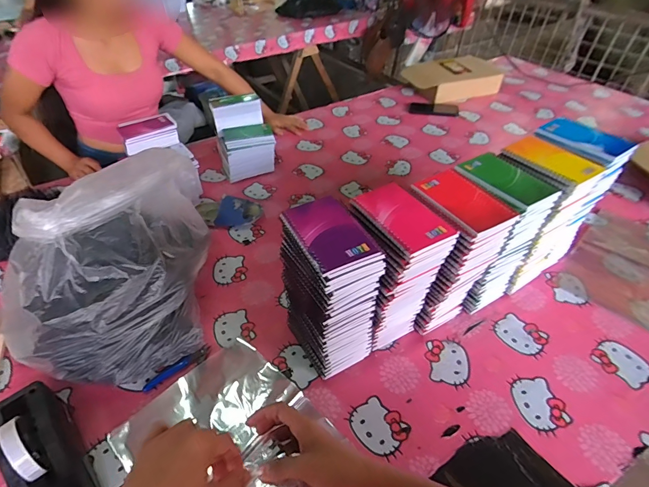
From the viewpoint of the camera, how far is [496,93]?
1.48 meters

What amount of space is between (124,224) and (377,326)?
0.45 meters

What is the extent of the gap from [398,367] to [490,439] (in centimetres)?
16.5

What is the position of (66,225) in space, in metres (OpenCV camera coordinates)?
(-0.369, -0.025, 0.503)

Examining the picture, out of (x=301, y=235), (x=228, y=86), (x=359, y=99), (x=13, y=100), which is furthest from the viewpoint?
(x=359, y=99)

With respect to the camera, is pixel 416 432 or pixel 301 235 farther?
pixel 416 432

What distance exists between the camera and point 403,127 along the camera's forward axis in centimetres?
133.5

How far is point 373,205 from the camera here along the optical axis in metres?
0.54

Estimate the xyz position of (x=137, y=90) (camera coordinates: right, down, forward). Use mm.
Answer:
(-577, -472, 1101)

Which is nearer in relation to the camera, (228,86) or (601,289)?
(601,289)

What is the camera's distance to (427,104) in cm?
147.1

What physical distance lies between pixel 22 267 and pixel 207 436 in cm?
39.2

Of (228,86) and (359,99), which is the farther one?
(359,99)

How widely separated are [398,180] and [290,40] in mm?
1667

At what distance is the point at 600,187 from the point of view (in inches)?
27.54

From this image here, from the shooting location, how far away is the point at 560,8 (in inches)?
66.98

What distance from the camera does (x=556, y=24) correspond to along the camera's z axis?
169.5 cm

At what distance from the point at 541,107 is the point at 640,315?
0.91m

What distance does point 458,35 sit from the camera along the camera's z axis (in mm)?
2065

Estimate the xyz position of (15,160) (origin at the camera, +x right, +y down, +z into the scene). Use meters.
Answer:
(-1.751, -0.469, 1.970)

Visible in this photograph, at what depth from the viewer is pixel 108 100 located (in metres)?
1.06

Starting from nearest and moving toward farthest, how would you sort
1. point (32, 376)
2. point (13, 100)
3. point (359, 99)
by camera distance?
point (32, 376) < point (13, 100) < point (359, 99)

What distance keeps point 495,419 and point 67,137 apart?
1.33 m
